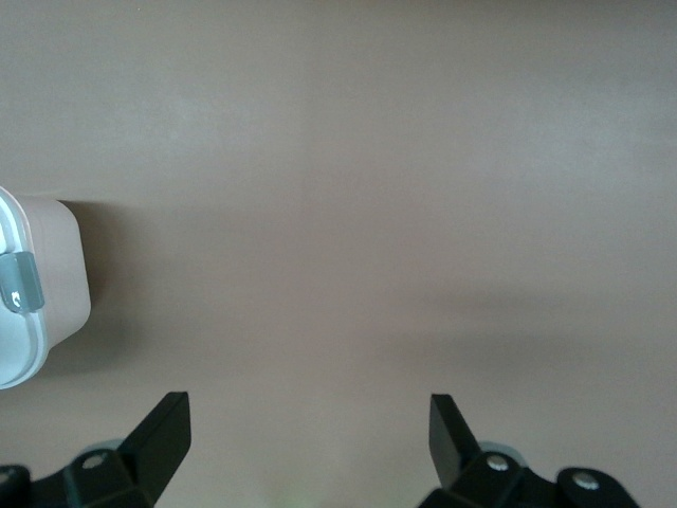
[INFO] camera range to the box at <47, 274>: 0.477 m
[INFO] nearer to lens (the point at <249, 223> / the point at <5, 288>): the point at <5, 288>
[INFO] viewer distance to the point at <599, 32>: 0.544 m
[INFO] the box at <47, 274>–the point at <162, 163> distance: 0.200 m
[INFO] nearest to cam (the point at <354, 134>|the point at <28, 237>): the point at <28, 237>
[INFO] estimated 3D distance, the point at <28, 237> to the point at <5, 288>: 0.060 m
